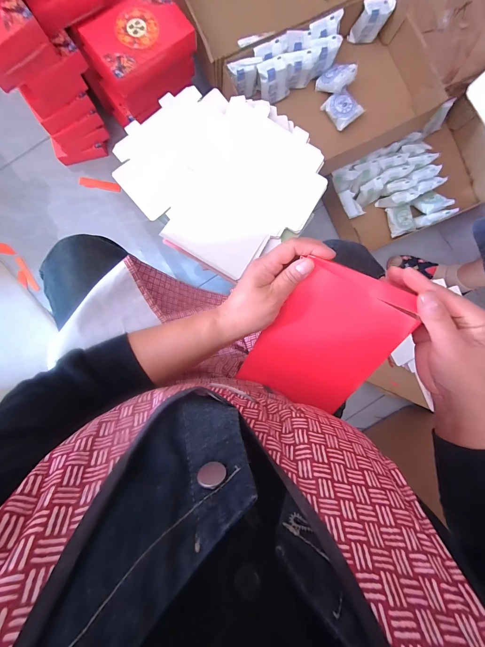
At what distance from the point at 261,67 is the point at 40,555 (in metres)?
0.884

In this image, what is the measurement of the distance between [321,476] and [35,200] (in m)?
1.025

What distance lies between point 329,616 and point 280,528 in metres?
0.039

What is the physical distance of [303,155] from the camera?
22.93 inches

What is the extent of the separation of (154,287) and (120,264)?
0.262 feet

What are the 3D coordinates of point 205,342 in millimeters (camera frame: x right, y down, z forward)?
(-39, 20, 279)

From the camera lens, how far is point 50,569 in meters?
0.110

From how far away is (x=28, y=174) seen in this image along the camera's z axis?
0.798m

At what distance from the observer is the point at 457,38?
675 mm

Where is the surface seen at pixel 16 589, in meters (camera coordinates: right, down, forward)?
(-0.088, 0.103, 0.103)

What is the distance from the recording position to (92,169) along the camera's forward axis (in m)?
0.837

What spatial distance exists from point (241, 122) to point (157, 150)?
0.639 ft

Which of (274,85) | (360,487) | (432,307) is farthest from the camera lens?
(274,85)

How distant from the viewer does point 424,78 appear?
25.70 inches

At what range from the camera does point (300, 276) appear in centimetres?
26.3

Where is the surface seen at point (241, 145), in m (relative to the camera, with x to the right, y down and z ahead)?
(-0.002, -0.383, 0.568)

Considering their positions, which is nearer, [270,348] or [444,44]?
[270,348]

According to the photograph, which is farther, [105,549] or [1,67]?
[1,67]

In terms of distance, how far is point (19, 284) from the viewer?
2.598 ft

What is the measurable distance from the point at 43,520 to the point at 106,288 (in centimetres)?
30.9

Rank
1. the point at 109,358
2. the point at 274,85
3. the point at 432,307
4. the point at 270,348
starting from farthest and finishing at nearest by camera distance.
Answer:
1. the point at 274,85
2. the point at 270,348
3. the point at 109,358
4. the point at 432,307

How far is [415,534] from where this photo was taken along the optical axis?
151mm

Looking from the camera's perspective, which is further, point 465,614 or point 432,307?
point 432,307
